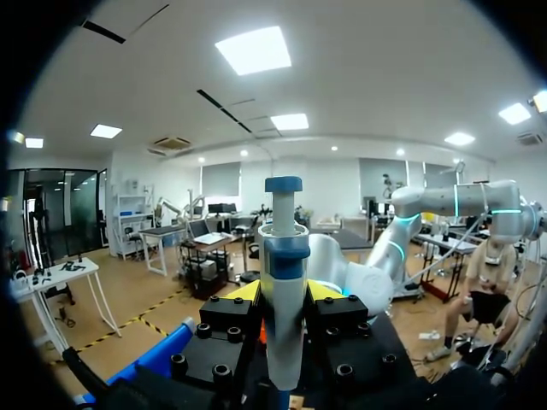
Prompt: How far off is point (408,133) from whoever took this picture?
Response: around 2.76 m

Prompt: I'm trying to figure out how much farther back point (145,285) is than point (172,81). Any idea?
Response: around 0.69 m

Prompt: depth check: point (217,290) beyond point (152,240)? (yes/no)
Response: no

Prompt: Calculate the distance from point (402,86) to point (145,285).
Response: around 4.46 m

